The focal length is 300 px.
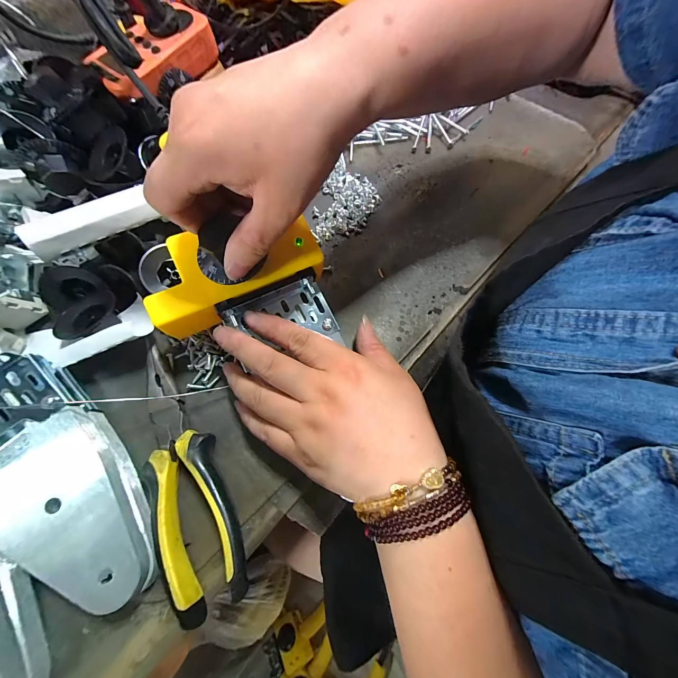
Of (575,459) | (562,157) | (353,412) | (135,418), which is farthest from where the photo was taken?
(562,157)

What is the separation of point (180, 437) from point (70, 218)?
18.6 cm

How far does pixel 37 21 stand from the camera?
35.8cm

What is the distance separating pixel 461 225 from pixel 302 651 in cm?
94.3

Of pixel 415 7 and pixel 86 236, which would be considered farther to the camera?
pixel 86 236

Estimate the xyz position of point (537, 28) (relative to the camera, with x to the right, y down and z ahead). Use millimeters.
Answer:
(110, -172, 163)

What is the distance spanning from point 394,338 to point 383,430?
9.3 centimetres

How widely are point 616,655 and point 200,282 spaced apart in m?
0.267

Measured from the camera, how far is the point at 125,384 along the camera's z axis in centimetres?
23.6

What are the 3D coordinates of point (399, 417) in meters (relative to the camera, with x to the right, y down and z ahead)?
(0.036, 0.047, 0.177)

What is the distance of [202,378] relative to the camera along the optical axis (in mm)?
233

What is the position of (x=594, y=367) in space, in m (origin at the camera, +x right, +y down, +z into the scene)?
(0.123, 0.014, 0.143)

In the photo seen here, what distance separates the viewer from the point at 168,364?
0.778 feet

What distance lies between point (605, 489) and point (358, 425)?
0.110m

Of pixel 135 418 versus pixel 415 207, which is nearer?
pixel 135 418

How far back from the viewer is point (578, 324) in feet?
0.508

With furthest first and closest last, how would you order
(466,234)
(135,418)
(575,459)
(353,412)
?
(466,234), (135,418), (353,412), (575,459)

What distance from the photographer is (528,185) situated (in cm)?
31.2

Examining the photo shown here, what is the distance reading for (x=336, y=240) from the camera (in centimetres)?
28.7

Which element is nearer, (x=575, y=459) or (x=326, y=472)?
(x=575, y=459)

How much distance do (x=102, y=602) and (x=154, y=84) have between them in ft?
1.402

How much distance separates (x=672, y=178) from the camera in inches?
5.58

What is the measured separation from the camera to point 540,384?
0.499ft
